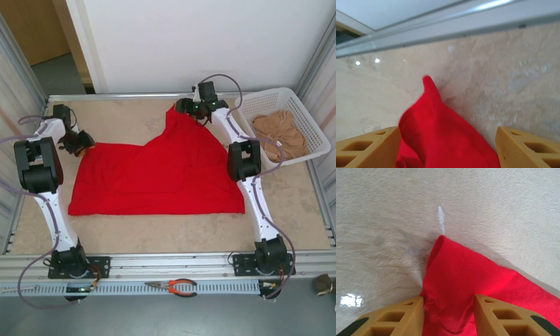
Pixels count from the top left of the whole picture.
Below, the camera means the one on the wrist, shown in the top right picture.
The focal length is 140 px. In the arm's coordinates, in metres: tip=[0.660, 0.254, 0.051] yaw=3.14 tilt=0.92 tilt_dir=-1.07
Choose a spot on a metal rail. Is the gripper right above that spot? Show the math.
Metal rail: at (441, 27)
Spot straight below the gripper: (463, 131)
Offset right in the picture ~ -0.027 m
Offset up in the picture ~ 0.116 m
Picture right, in the arm's axes = (cos(yaw), sin(yaw)) = (cos(3.14), sin(3.14)) = (-1.000, 0.002)
Picture up, in the arm's axes = (-sin(yaw), cos(yaw)) = (-0.002, -1.000)
Move = offset right * picture right + offset up * picture up = -0.027 * (-1.000, 0.002) + 0.116 * (-0.002, -1.000) = (0.027, -0.116) m
Goal = tip + move = (0.660, 0.254) + (0.027, -0.116) = (0.687, 0.138) m
Length of the move = sqrt(0.027**2 + (-0.116)**2) = 0.119 m
Lined up (within 0.02 m)? 0.119 >= 0.02, so no
